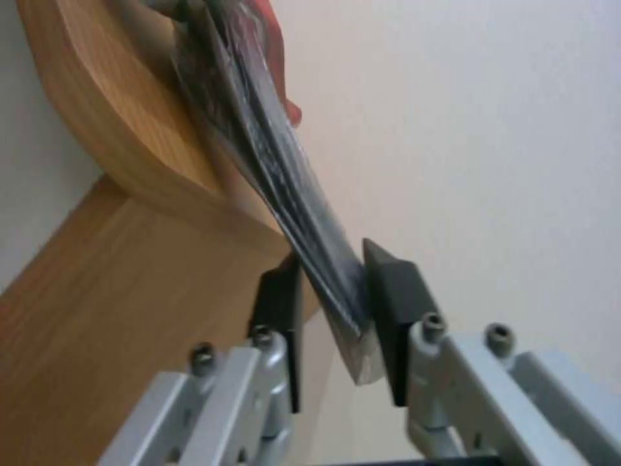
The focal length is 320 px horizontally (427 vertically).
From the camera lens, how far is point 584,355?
0.314 meters

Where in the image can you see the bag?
[304, 214]

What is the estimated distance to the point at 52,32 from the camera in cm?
7.9

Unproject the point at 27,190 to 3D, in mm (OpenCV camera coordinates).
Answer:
(-89, -10, 97)

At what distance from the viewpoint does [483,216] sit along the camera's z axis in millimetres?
358

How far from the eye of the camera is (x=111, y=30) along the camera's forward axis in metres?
0.105

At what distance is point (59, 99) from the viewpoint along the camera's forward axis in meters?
0.080

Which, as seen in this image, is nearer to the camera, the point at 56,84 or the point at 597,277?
the point at 56,84

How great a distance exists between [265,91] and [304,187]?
0.027 meters

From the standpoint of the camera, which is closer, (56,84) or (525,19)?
(56,84)

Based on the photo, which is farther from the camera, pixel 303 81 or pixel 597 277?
pixel 303 81

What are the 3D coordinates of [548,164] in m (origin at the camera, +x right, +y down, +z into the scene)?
(0.262, -0.058, 0.345)

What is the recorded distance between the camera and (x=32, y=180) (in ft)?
0.320

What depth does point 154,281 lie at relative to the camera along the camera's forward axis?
13.2 centimetres

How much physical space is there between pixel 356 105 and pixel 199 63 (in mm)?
336

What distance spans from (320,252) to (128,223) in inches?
2.62

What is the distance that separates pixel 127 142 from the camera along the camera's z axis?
8.8 cm

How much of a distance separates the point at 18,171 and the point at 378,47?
0.411m
